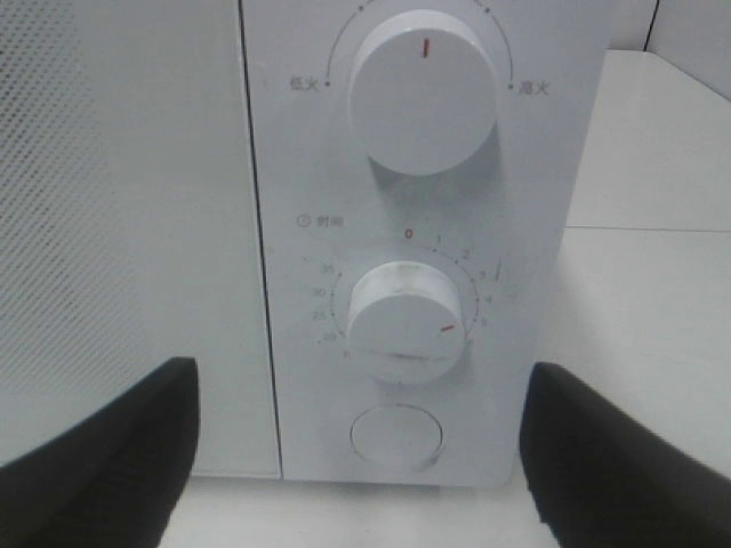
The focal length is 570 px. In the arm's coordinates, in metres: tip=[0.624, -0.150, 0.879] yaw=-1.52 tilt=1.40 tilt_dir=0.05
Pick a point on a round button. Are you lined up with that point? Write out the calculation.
Round button: at (396, 434)
Where the gripper would land if lowered straight down: below the picture
Error right in the picture ≈ 0.015 m
Error up in the picture ≈ 0.066 m
Picture right, in the arm's axes = (cos(yaw), sin(yaw)) = (cos(-1.52), sin(-1.52)) = (0.051, -0.999)
Picture up, in the arm's axes = (-sin(yaw), cos(yaw)) = (0.999, 0.051)
Move = error right × picture right + error up × picture up = 0.015 × (0.051, -0.999) + 0.066 × (0.999, 0.051) = (0.067, -0.012) m
New position = tip + move = (0.624, -0.150) + (0.067, -0.012) = (0.691, -0.162) m
Length of the move = √(0.067² + (-0.012)²) = 0.068 m
Lined up (within 0.02 m)? 0.068 ≥ 0.02, so no
